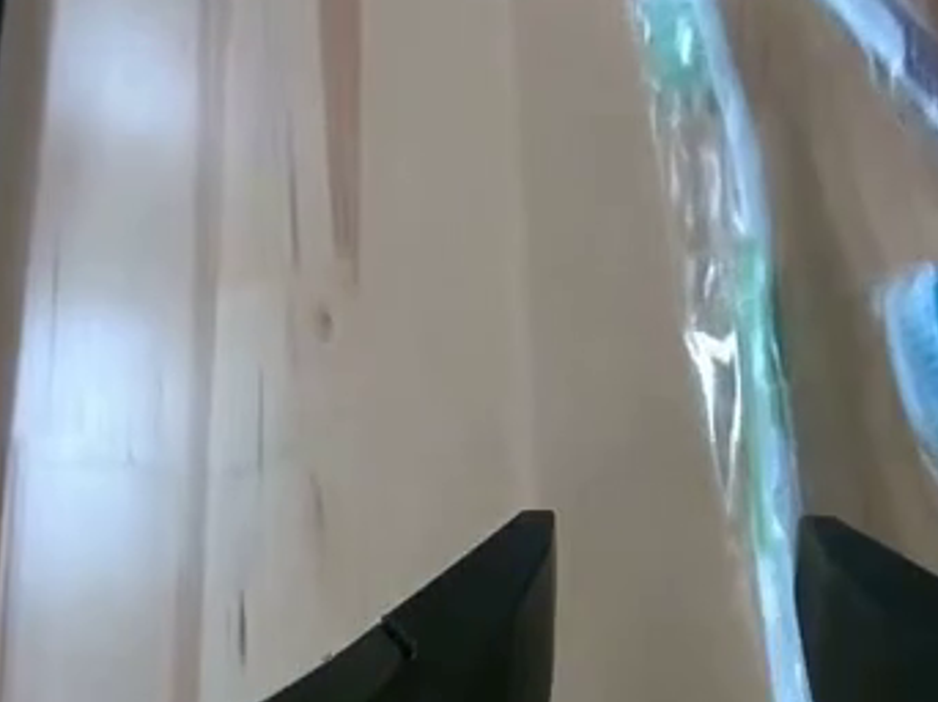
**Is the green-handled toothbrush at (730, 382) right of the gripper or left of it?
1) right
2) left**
1) right

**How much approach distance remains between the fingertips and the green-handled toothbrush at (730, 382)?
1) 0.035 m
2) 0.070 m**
2) 0.070 m

